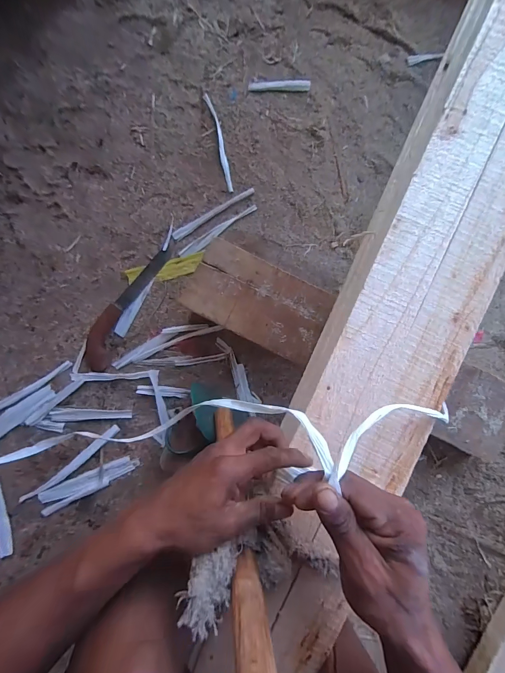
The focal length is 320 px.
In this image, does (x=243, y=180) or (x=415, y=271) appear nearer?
(x=415, y=271)

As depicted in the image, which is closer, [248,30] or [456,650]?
[456,650]

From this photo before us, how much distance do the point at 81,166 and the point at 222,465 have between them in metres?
0.638

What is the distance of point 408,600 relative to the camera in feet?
0.662

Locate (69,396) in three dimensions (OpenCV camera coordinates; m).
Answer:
(-0.339, 0.111, 0.588)

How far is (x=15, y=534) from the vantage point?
0.570 meters

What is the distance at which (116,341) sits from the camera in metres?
0.603

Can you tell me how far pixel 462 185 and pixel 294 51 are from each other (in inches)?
19.29

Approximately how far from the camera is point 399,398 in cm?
32.4

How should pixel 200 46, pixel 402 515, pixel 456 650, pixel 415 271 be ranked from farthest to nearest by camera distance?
pixel 200 46, pixel 456 650, pixel 415 271, pixel 402 515

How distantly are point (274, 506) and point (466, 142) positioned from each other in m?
0.410

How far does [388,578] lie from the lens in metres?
0.202

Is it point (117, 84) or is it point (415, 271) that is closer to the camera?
point (415, 271)

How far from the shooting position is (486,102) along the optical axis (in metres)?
0.331

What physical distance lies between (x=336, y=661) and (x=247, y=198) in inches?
25.77

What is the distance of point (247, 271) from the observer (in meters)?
0.498

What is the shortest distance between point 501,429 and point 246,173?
23.77 inches

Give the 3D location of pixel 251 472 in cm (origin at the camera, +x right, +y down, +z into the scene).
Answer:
(-0.1, 11.6, 27.0)

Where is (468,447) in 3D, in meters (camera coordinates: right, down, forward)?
(0.329, 0.169, 0.482)

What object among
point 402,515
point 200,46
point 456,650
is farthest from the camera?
point 200,46

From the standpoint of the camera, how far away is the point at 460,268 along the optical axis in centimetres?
32.8

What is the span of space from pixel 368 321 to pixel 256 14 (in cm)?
67.1

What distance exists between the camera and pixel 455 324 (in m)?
0.327
